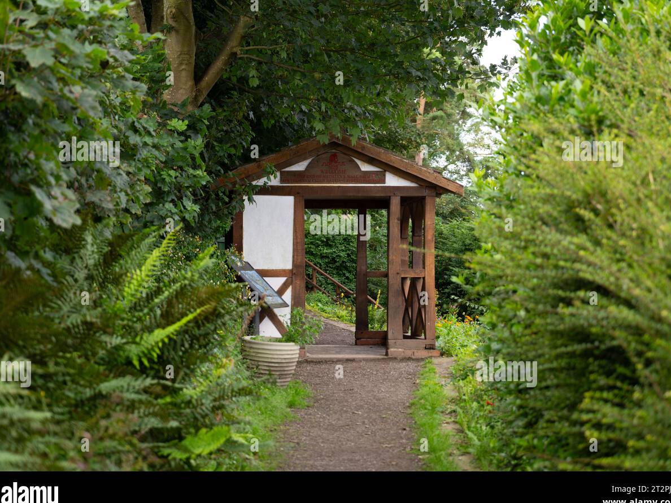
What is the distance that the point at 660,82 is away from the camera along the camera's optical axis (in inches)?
152

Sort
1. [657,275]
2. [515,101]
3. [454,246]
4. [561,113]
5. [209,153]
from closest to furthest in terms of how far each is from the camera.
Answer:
[657,275], [561,113], [515,101], [209,153], [454,246]

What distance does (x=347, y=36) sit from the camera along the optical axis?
10.2 meters

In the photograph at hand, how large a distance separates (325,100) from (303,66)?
77 cm

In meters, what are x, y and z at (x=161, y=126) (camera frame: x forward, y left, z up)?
(8.49, 2.06, 1.48)

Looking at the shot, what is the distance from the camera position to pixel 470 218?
512 cm

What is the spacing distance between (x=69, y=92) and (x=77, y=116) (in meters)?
0.55

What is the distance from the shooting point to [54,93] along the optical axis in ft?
12.1

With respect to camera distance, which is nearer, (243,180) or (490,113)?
(490,113)

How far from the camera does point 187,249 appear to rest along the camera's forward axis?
350 inches

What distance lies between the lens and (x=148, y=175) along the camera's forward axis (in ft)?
22.8

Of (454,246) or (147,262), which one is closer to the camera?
(147,262)

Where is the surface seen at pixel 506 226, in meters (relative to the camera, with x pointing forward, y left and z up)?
(4.01, -0.96, 0.14)

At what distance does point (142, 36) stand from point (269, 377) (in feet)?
8.12

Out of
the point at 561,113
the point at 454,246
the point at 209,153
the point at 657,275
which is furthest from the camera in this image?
the point at 454,246

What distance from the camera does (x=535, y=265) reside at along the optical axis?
369 centimetres

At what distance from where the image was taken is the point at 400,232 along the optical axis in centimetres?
1304

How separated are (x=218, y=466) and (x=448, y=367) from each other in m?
6.88

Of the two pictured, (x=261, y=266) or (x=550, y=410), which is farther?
(x=261, y=266)

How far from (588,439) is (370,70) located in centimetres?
749

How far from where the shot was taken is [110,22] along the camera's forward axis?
3.96m

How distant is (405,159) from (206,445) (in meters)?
8.97

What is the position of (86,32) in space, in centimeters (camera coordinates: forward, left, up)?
(388, 135, 118)
